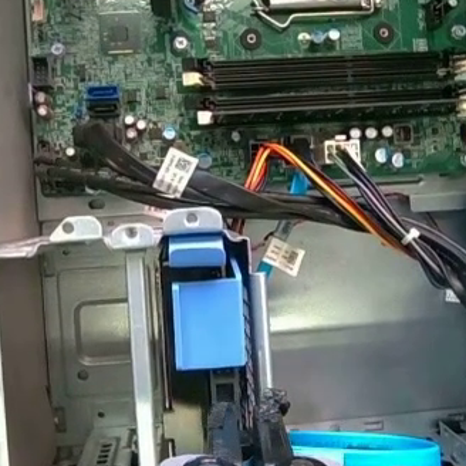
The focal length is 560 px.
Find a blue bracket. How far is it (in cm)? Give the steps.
Position in the image: (208, 306)
Edge pixels: (204, 233), (213, 369)
Size in the image = √((213 − 204)² + (369 − 233)²) = 136 px
Physical size ≈ 4.0 cm
Distance from the camera = focal length × physical size ÷ size in the image = 560 × 4.0 ÷ 136 = 16.5 cm
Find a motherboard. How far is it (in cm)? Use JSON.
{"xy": [225, 7], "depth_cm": 30.8}
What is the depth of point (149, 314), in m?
0.17
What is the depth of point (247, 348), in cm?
17.3
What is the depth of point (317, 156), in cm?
29.8
